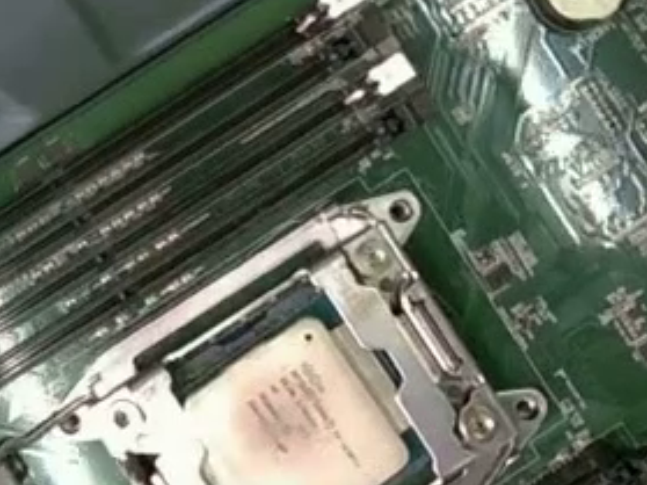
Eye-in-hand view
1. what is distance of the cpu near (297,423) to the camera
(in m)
0.22 metres.
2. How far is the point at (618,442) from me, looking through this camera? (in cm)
24 centimetres.
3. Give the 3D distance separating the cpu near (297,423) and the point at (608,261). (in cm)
8 centimetres.
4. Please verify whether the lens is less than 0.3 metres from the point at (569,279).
Yes.
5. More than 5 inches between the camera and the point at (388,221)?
Yes.
